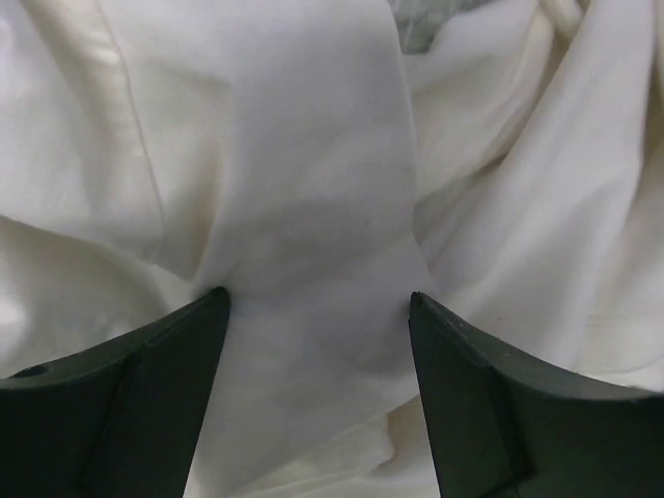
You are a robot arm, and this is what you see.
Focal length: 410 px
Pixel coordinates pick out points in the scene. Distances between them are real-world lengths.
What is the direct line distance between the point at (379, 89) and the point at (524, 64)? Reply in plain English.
Best guess: 6.1 centimeters.
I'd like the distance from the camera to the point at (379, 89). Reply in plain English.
Depth: 12.4 centimeters.
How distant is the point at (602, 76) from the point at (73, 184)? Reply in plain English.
I'd say 16.9 centimeters.
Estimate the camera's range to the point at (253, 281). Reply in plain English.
The camera is 13.8 centimeters from the point at (253, 281).
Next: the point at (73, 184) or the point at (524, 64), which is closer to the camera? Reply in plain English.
The point at (73, 184) sits closer.
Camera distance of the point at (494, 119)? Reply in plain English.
I'd estimate 14.4 centimeters.
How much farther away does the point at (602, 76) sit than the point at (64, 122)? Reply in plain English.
My estimate is 3.4 centimeters.
